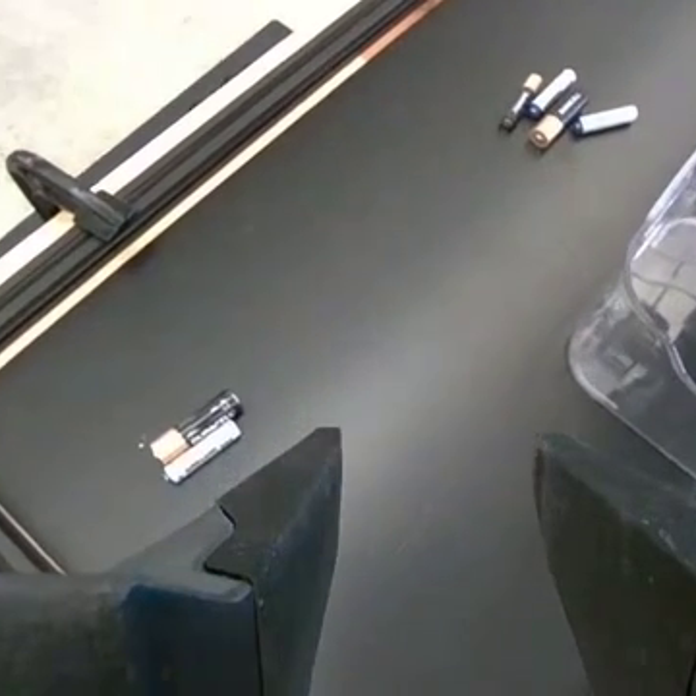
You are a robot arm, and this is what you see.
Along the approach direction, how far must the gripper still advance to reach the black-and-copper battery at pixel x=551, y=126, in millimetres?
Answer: 329 millimetres
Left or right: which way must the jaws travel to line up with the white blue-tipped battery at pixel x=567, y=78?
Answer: right
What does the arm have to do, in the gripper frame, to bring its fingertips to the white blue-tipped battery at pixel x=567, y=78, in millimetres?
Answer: right 112 millimetres / up 86 millimetres / forward 359 millimetres
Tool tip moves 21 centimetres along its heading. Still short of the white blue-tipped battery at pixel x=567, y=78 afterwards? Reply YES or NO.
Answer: YES
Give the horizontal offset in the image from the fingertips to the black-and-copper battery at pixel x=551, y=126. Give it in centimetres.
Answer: right 9.7 centimetres
